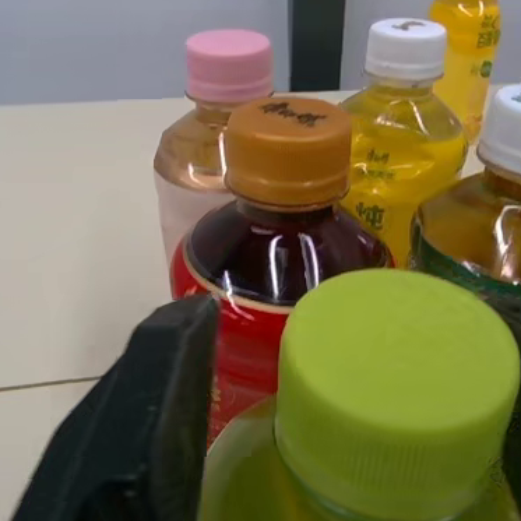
If a crop box centered on the pink-capped bottle at x=229, y=60 were slid until it was centered on the yellow bottle at x=468, y=10, would it slide left or right?
=> right
Suppose a leash fixed at the camera lets a toy go as far as the pink-capped bottle at x=229, y=60 at most. Could the toy get to the yellow bottle at x=468, y=10?
=> no
Dragging both straight at the camera, does the pink-capped bottle at x=229, y=60 reach it after the yellow bottle at x=468, y=10?
=> no
With left and right reversed by mistake, which of the pink-capped bottle at x=229, y=60 or the yellow bottle at x=468, y=10 would be picked as 'the one on the right'?
=> the pink-capped bottle
Suppose the image is cut down the middle and the two halves trade places. Would the lime cap at x=400, y=366 then sit in the right-hand half?
=> no
